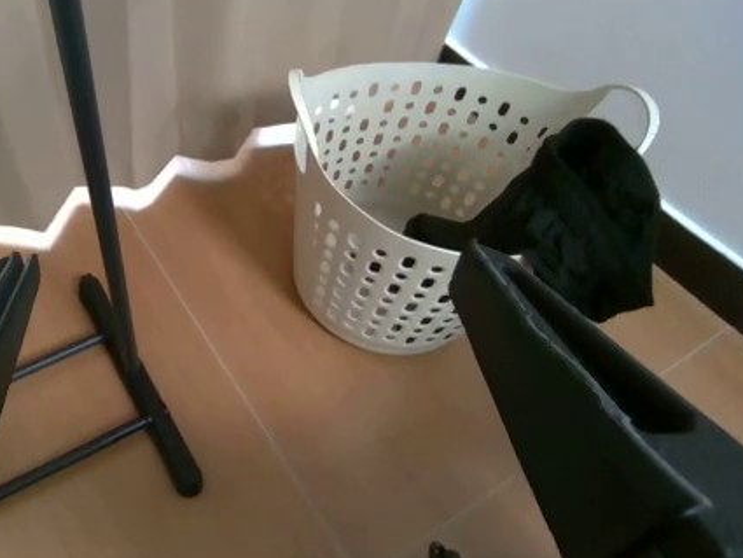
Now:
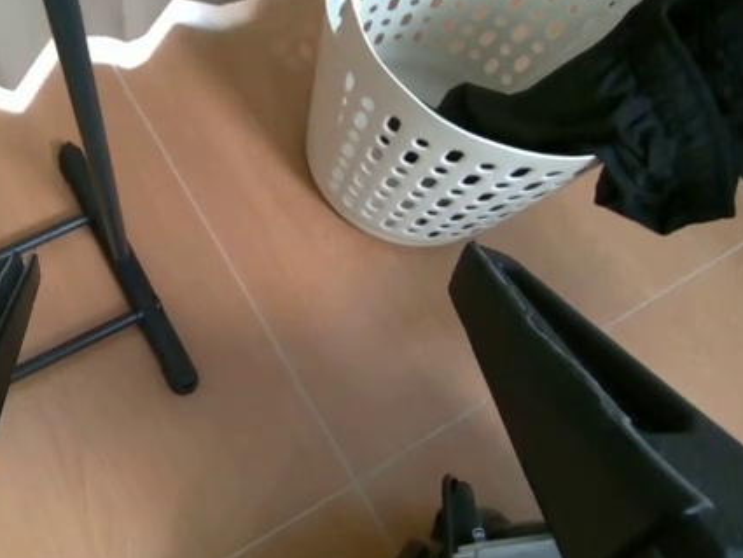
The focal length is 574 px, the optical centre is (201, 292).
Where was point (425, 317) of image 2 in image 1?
[413, 419]
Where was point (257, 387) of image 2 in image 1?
[259, 488]
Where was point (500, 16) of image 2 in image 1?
[445, 163]
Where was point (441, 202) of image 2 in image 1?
[408, 306]
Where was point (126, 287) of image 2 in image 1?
[136, 395]
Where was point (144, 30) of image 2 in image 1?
[149, 180]
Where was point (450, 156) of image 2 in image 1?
[405, 262]
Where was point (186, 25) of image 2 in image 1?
[184, 177]
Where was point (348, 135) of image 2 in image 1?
[323, 254]
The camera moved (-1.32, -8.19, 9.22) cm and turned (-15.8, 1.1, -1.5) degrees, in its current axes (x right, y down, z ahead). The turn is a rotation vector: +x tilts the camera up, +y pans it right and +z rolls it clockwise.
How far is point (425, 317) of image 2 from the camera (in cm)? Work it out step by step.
In image 1: (413, 419)
Lens distortion: small
Without the rotation = (413, 419) rotated by (15.8, -1.1, 1.5) degrees = (395, 264)
Disparity in y = 264 - 317 = -53 px
Pixels from centre = 264 - 292 = -28 px
Depth = (focal length * move down - pixels from centre * move ahead) / disparity = (574 * (-8.19) - (-28) * 9.22) / (-53) = (-4701.06 - (-258.16)) / (-53) = -4442.9 / (-53) = 83.8 cm
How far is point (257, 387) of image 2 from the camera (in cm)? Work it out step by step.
In image 1: (259, 488)
Lens distortion: small
Without the rotation = (259, 488) rotated by (15.8, -1.1, 1.5) degrees = (242, 324)
Disparity in y = 324 - 387 = -63 px
Pixels from centre = 324 - 292 = 32 px
Depth = (focal length * move down - pixels from centre * move ahead) / disparity = (574 * (-8.19) - 32 * 9.22) / (-63) = (-4701.06 - 295.04) / (-63) = -4996.1 / (-63) = 79.3 cm
